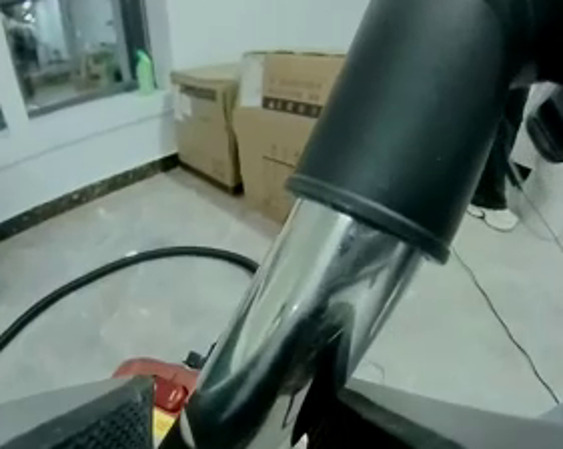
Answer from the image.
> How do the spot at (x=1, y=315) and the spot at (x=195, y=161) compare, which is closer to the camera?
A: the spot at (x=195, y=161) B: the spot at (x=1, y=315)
B
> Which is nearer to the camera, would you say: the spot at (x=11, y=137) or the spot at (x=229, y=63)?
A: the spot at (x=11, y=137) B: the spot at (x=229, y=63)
A
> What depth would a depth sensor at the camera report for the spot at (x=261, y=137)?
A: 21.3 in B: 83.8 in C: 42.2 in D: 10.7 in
C
